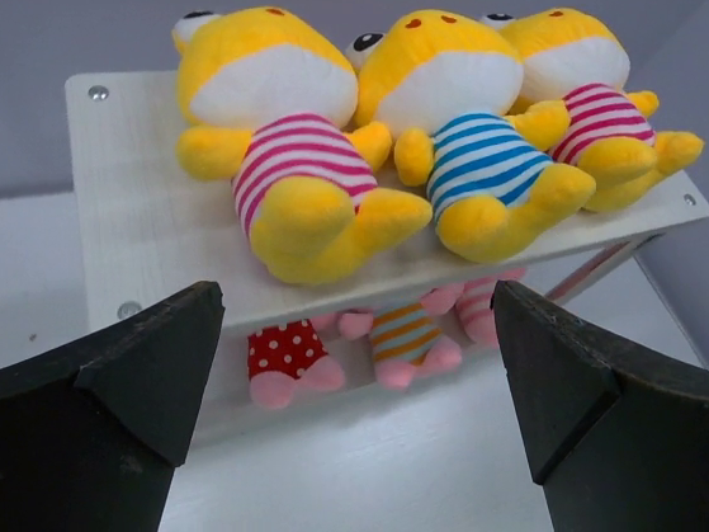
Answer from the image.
<question>Between the top board at pixel (126, 215) and the yellow toys at pixel (299, 164), how far is it in inches?</question>
<answer>~4.4in</answer>
<question>wondering how long the yellow toys is
Answer in inches.</question>
<answer>Roughly 7.2in at its longest.</answer>
<question>Compute the depth of the top board in camera coordinates. Answer in inches.</question>
<answer>It's roughly 11.2in from the lens.</answer>
